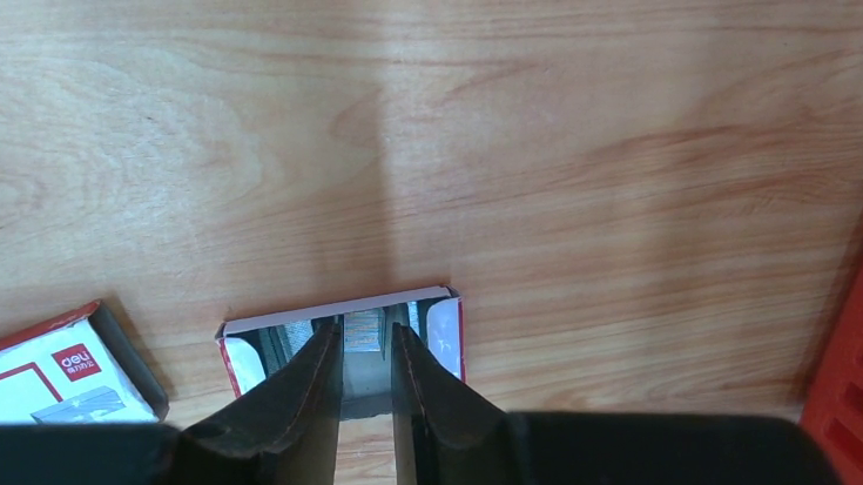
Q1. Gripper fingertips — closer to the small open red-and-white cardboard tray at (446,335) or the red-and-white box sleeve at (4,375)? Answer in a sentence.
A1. Go with the small open red-and-white cardboard tray.

